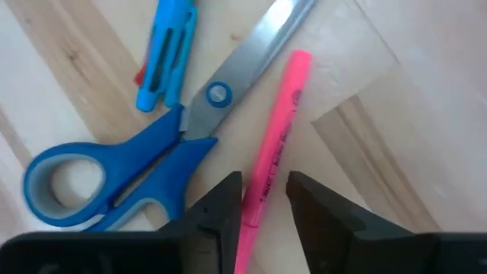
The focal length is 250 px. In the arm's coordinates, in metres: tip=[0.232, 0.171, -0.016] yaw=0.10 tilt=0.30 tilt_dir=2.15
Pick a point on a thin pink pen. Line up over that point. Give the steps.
Thin pink pen: pixel (297, 72)
Where the gripper would land: (268, 180)
Error right in the picture: about 0.012 m
Error up in the picture: about 0.046 m
Picture right, in the arm's axes = (cos(yaw), sin(yaw)) = (cos(0.10), sin(0.10)) = (0.995, 0.100)
Picture up, in the arm's axes = (-sin(yaw), cos(yaw)) = (-0.100, 0.995)
Move = error right * picture right + error up * picture up = 0.012 * (0.995, 0.100) + 0.046 * (-0.100, 0.995) = (0.007, 0.047) m
New position = tip + move = (0.232, 0.171) + (0.007, 0.047) = (0.239, 0.218) m
Length of the move = sqrt(0.007^2 + 0.047^2) = 0.048 m
Lined up before the move (within 0.02 m)? 0.048 >= 0.02, so no
